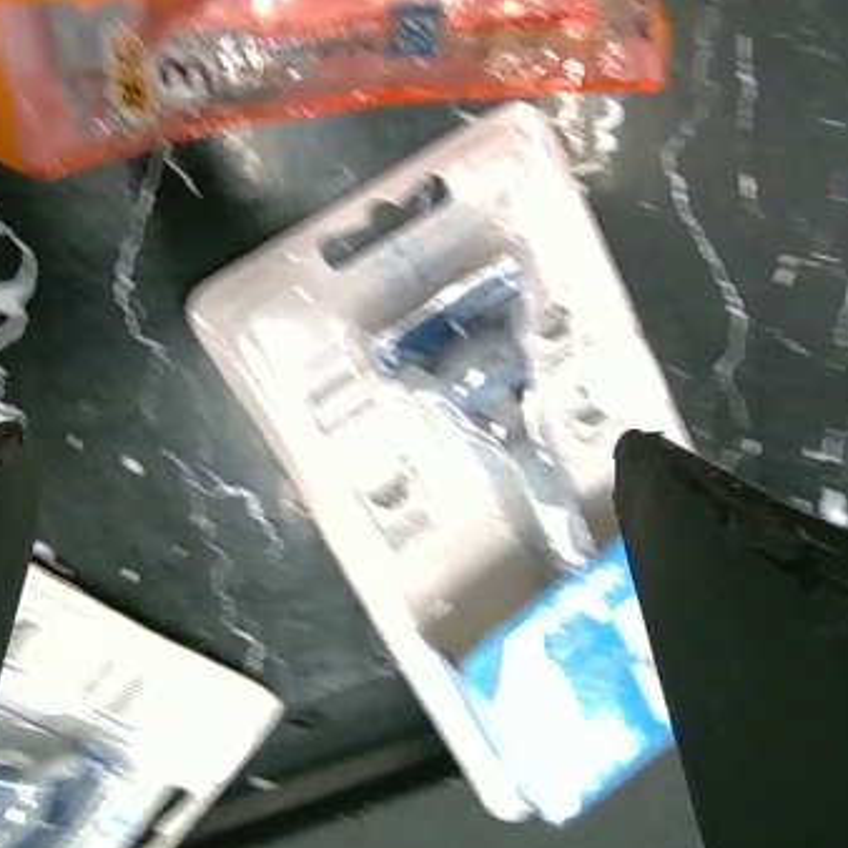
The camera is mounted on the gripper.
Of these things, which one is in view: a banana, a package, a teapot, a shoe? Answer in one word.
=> Package
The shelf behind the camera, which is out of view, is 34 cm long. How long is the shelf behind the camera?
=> 34 cm
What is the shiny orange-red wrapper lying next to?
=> It is next to the top end of a white package with a clear front.
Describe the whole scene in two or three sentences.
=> A white package with a clear front, holding what looks like a blue and silver razor, lies on a dark surface with pale streaks. A shiny orange-red wrapper is at the top, and part of another white package is at the lower left. Dark gripper fingers show at the left and right edges, and the picture is somewhat blurry.
how far do the fingers have to go forward to get to the card seen at (457, 442)
Measure in centimetres. A rough figure will do. Answer in a sentence.
=> The card seen at (457, 442) is 6 cm ahead.
Estimate the left/right move needed to align the gripper with the card seen at (457, 442). Measure in centimetres. A rough figure will do. Reply in plain English.
=> Roughly 3 cm to the right for the card seen at (457, 442).
